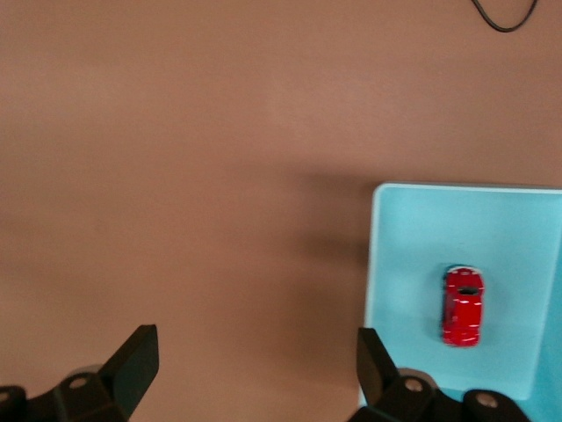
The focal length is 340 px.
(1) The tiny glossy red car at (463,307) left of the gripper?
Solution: No
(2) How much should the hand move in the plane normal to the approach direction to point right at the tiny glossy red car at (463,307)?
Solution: 23.9 centimeters right / 8.9 centimeters down
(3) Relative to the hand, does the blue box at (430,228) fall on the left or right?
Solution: Right
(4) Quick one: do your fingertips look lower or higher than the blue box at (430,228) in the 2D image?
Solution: Lower
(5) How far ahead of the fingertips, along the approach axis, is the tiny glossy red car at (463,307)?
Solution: 24.9 centimeters
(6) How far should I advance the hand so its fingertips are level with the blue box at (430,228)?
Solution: 28.5 centimeters
